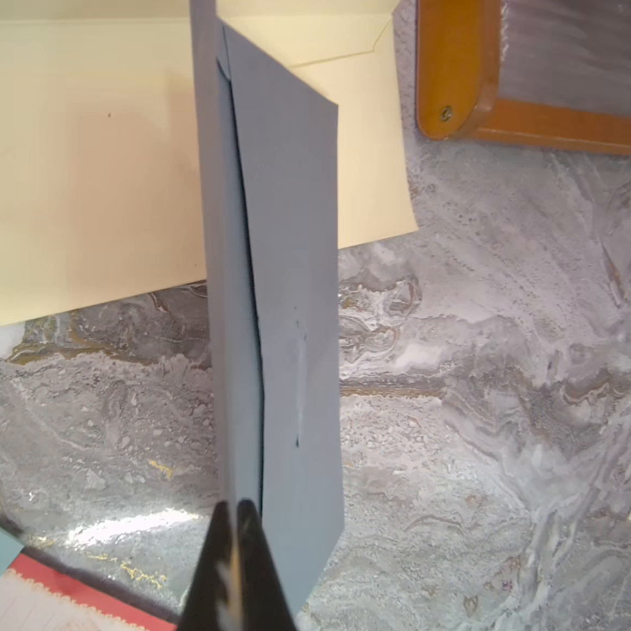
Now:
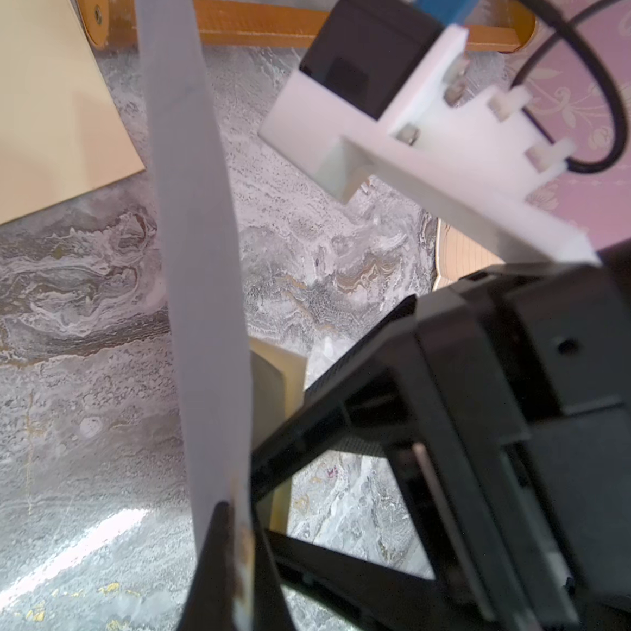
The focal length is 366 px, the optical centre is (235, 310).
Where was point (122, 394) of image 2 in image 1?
[356, 439]
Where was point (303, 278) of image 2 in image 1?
[532, 378]
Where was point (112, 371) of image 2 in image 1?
[354, 416]
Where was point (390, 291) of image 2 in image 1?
[616, 416]
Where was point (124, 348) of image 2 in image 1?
[368, 399]
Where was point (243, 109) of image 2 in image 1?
[522, 202]
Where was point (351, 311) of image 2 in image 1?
[570, 425]
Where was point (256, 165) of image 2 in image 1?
[519, 257]
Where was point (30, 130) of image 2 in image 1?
[355, 198]
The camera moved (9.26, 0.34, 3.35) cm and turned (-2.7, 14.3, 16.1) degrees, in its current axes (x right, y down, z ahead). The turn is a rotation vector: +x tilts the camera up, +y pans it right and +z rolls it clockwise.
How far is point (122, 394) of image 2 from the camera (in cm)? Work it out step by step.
Same point in image 1: (356, 439)
Lens distortion: small, but non-square pixels can throw off triangulation
Depth ≈ 19.8 cm
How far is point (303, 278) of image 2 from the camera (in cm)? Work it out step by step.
Same point in image 1: (532, 378)
Lens distortion: small
With the camera's turn undone = (532, 378) rotated by (2.7, -14.3, -16.1) degrees = (408, 291)
Shift in x = 408 - 303 = 105 px
Pixels from centre = 408 - 235 = 173 px
Depth = (focal length · move right - pixels from centre · move ahead) / shift = (366 · 9.26 - 173 · 3.35) / 105 = (3389.16 - 579.55) / 105 = 2809.61 / 105 = 26.8 cm
